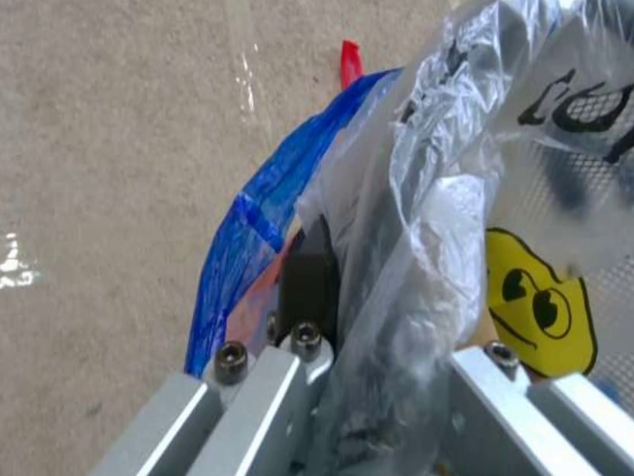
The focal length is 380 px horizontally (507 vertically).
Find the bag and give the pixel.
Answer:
(428, 162)

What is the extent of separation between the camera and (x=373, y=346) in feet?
0.32

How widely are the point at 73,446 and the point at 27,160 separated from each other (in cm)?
22.9

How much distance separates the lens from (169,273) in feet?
1.41

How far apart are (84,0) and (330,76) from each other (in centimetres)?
35.7

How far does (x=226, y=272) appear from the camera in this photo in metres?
0.17

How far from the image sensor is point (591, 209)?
0.533 ft

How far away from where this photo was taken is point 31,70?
16.31 inches

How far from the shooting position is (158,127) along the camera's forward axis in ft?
1.53

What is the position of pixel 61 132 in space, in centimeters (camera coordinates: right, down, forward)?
(-28.7, -8.9, 41.3)

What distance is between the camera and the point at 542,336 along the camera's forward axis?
194 millimetres

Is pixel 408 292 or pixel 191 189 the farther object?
pixel 191 189

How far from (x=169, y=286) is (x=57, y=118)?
0.625ft

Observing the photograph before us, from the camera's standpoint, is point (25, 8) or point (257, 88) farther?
point (257, 88)

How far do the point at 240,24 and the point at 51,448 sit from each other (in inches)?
18.60

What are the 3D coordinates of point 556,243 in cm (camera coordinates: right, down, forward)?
(11.1, 0.2, 17.7)

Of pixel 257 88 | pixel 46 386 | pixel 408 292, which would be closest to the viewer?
pixel 408 292

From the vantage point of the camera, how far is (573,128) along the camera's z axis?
14.7 cm
